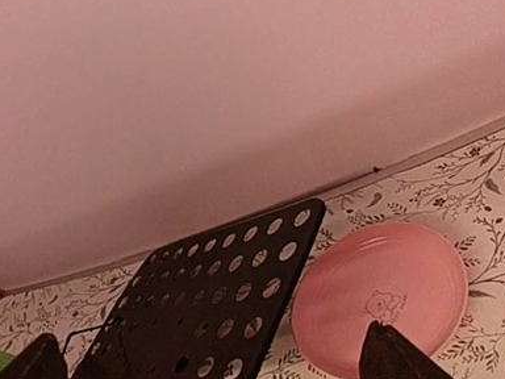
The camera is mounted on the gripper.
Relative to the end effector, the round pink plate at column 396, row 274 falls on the right.
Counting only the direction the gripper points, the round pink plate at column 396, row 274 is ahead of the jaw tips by 0.279 meters.
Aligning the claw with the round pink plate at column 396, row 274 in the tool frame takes 0.210 meters right and 0.257 meters down.
